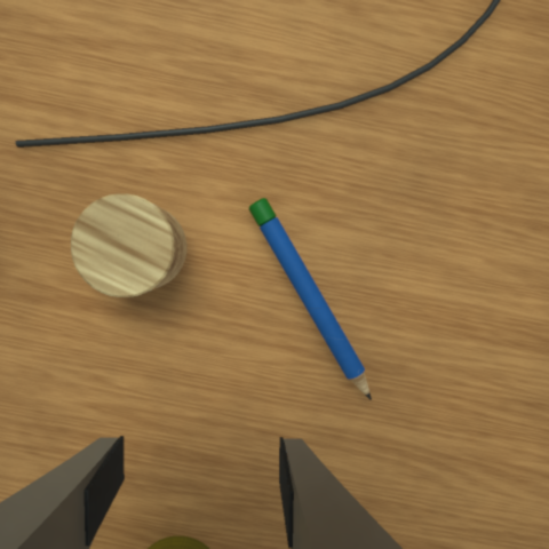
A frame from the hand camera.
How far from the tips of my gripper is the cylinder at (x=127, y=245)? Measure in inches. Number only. 3.6
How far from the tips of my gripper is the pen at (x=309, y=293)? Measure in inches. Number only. 4.2
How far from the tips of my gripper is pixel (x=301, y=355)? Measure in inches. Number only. 4.3
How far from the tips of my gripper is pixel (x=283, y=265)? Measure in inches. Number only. 4.3
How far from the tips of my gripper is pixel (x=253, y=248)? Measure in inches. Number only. 4.5
